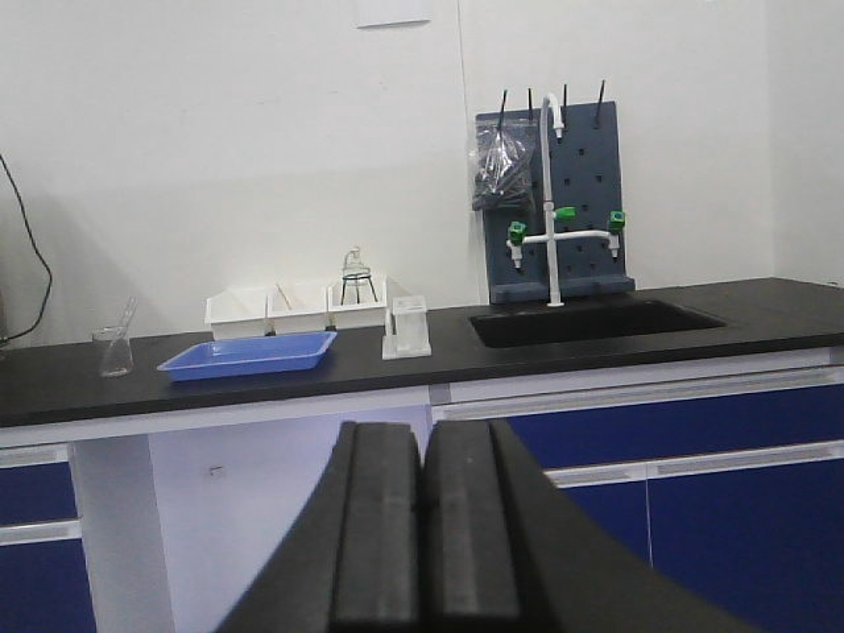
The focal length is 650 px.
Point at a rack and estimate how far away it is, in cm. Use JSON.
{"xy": [406, 330], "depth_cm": 132.9}
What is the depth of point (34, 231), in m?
1.863
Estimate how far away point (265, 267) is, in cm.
189.9
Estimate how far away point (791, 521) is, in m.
1.264
